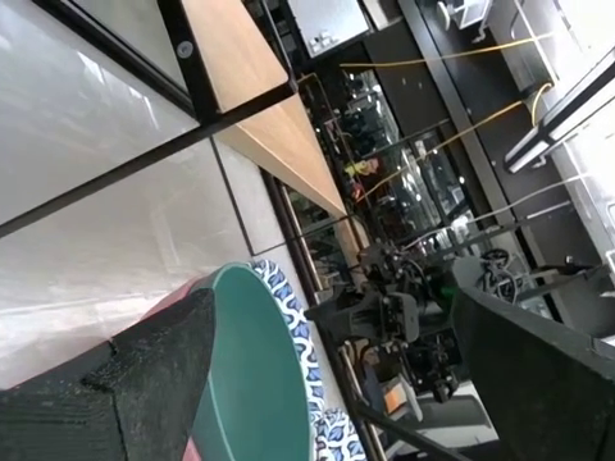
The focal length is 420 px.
### Need depth of the spot at 349,439 from the camera. Answer in a sentence.
The spot at 349,439 has a depth from the camera of 54.8 centimeters.

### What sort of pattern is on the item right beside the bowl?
A swirling blue-and-white pattern

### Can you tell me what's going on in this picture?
A tilted view between two black gripper fingers shows a teal bowl near a blue-and-white patterned item on a pale tiled surface, with robotic equipment and a cluttered room behind.

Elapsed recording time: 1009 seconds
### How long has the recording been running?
1009 seconds

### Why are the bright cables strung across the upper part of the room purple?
Those bright cables are actually yellow, not purple.

